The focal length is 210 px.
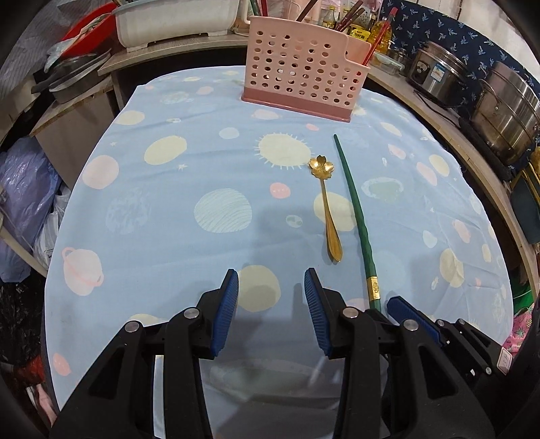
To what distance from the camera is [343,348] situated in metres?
0.063

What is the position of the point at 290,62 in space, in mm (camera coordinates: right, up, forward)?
(29, 221, 233)

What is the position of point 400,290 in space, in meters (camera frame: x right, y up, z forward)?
(0.116, -0.064, 0.151)

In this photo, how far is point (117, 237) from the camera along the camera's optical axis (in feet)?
0.467

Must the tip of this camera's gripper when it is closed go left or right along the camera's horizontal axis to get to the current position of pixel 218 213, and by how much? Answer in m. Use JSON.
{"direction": "left", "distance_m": 0.043}

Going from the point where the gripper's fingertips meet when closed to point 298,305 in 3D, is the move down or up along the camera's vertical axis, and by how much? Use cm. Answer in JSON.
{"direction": "down", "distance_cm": 2.6}

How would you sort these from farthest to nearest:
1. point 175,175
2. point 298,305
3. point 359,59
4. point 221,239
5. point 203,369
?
1. point 359,59
2. point 175,175
3. point 221,239
4. point 298,305
5. point 203,369

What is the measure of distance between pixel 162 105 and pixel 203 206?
0.224m

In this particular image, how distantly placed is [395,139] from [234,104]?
0.927 ft

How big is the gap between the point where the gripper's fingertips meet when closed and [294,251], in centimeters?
3.7

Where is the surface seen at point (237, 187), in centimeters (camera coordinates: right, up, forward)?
(-3.1, 2.9, 18.9)

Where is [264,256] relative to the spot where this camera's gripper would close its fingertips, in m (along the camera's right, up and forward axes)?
(-0.005, 0.007, 0.025)

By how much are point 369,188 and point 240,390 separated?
0.229 metres

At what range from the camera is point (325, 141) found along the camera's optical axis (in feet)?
0.837

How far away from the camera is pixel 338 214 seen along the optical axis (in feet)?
0.618

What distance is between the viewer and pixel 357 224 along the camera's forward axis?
0.603ft

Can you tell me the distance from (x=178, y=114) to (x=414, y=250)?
0.344 meters

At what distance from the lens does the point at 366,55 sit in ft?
0.748

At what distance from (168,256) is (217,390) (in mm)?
103

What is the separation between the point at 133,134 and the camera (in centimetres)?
21.5

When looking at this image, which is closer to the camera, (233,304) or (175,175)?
(233,304)

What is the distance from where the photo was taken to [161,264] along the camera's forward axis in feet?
0.455

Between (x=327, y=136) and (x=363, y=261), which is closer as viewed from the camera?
(x=363, y=261)

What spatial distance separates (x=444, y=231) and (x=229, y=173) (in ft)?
0.900

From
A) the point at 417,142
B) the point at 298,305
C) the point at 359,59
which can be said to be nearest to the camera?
the point at 298,305

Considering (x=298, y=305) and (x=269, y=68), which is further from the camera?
(x=269, y=68)

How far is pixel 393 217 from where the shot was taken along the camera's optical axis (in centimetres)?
19.7
